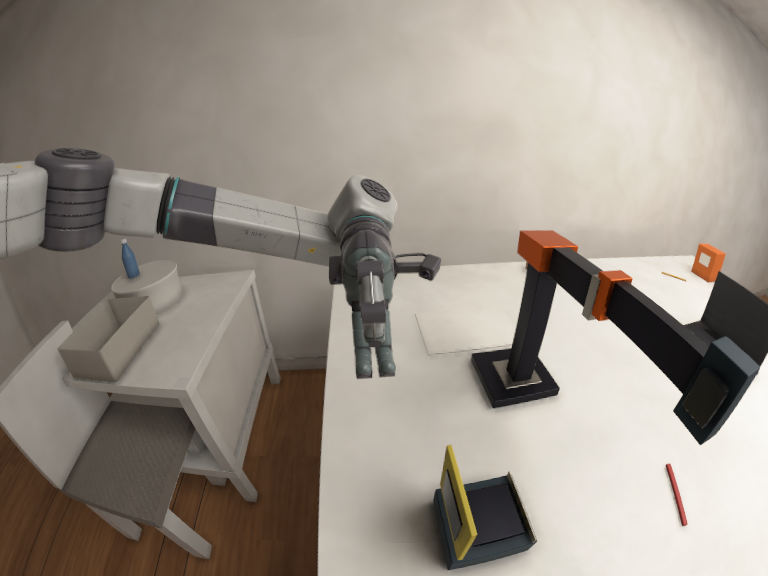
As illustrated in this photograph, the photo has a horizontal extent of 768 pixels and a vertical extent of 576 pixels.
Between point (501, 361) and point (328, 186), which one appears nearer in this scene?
point (501, 361)

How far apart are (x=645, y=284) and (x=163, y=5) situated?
271.5 cm

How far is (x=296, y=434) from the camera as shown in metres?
1.485

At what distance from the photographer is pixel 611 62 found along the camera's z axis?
1202 mm

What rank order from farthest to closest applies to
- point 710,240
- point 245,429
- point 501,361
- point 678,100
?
1. point 710,240
2. point 678,100
3. point 245,429
4. point 501,361

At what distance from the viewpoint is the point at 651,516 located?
35.7 centimetres

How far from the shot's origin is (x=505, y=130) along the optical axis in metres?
1.392

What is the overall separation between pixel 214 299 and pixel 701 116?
3332mm

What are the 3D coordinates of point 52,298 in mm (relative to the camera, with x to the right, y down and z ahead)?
(-2481, 79, 1523)

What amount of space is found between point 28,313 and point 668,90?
5093 millimetres

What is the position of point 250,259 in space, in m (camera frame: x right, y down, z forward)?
(-0.693, -0.148, 1.586)

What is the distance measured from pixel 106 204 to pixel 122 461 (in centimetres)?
108.5

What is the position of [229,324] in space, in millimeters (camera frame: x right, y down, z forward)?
(-629, 149, 1217)

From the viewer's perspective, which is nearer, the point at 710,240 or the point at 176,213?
the point at 176,213

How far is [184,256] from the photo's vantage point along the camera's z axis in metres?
1.534

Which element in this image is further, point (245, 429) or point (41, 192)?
point (245, 429)

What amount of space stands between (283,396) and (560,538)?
63.49 inches

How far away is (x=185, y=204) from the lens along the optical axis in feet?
1.035

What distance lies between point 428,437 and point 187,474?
4.375ft

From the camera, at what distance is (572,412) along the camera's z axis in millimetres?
637

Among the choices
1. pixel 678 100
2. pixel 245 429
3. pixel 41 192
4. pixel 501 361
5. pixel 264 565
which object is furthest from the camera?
pixel 678 100

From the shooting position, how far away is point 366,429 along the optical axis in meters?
0.650

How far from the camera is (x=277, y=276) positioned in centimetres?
164.5
